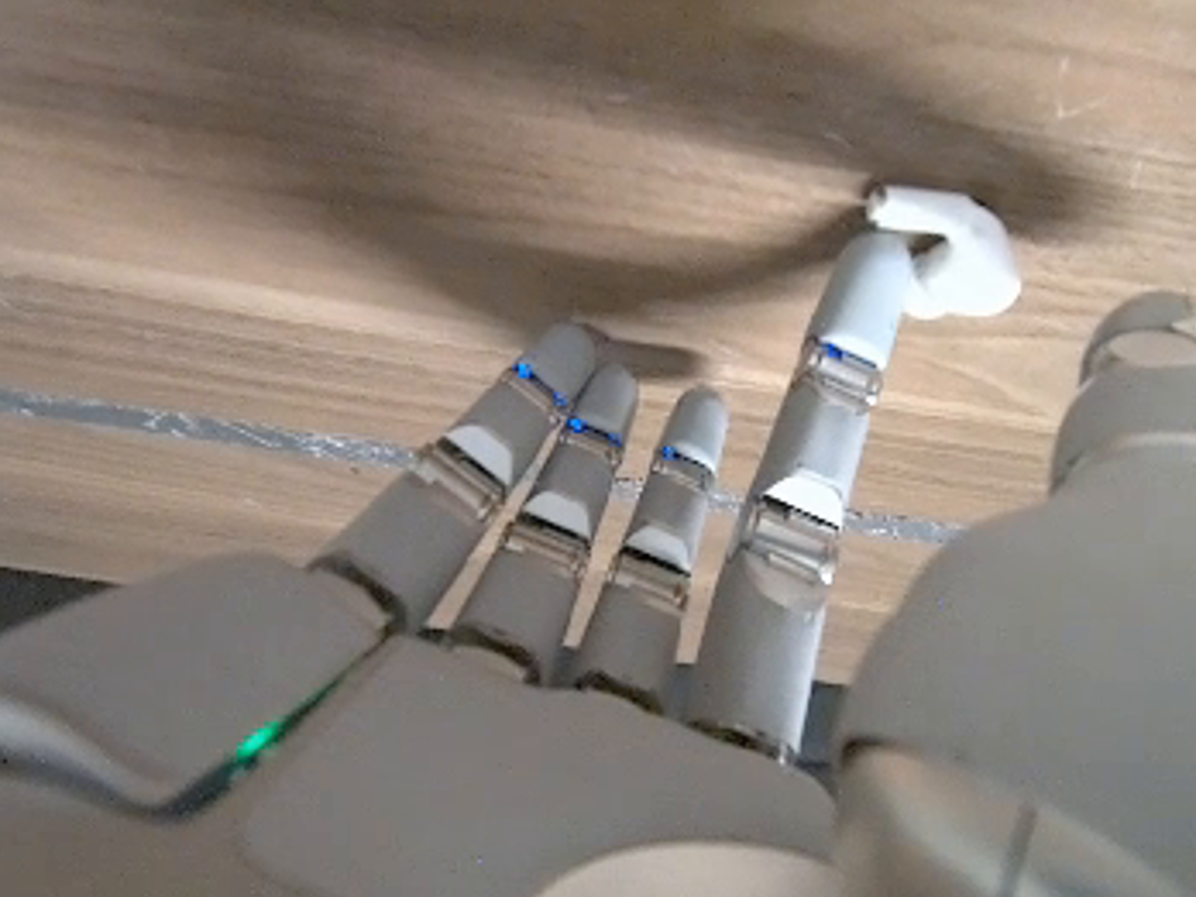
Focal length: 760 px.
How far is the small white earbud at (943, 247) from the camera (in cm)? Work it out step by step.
Actual span: about 2.4 cm
Opposite edges: (943, 194), (943, 317)
Apparent span = 317 - 194 = 123 px
Depth = focal length * actual span / apparent span = 760 * 2.4 / 123 = 14.8 cm
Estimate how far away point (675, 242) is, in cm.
16.1
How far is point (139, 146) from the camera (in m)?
0.154
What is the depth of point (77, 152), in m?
0.157
